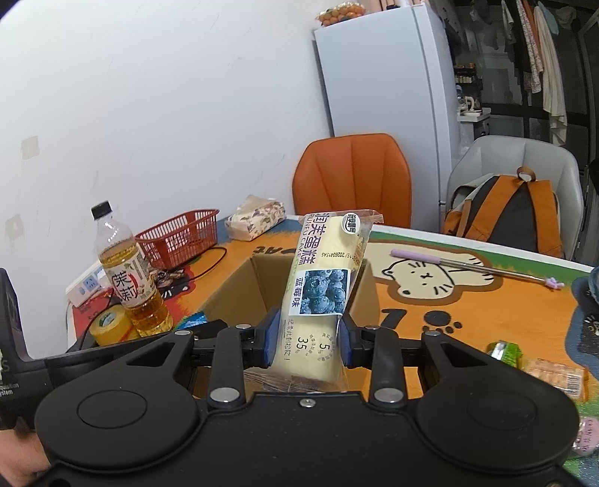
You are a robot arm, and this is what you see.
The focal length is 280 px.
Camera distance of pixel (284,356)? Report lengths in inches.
5.0 inches.

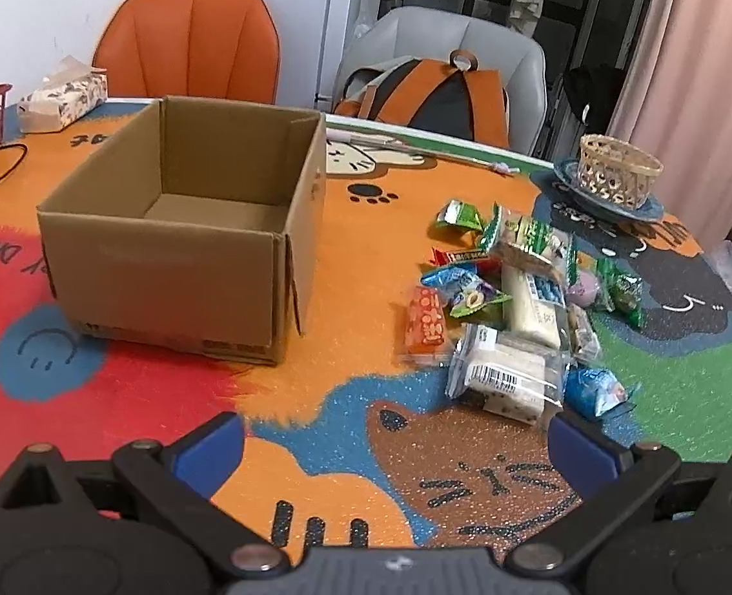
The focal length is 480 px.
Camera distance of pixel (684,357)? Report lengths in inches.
14.2 inches.

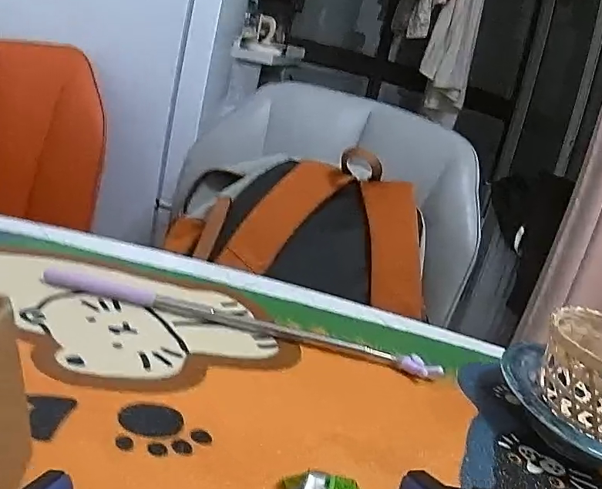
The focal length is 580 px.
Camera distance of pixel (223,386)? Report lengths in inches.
13.7 inches.

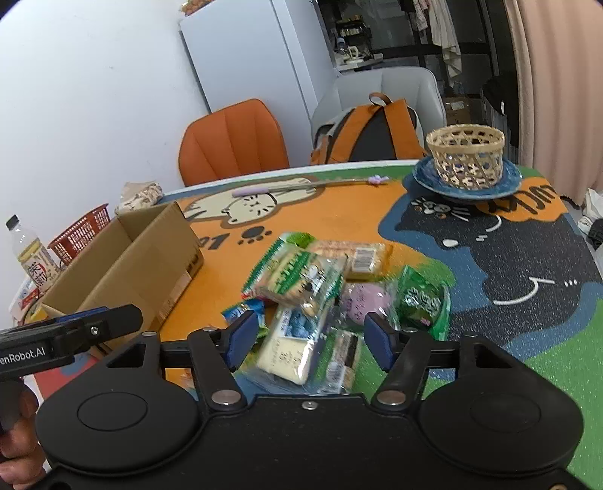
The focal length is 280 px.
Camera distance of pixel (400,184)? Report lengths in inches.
16.5 inches.

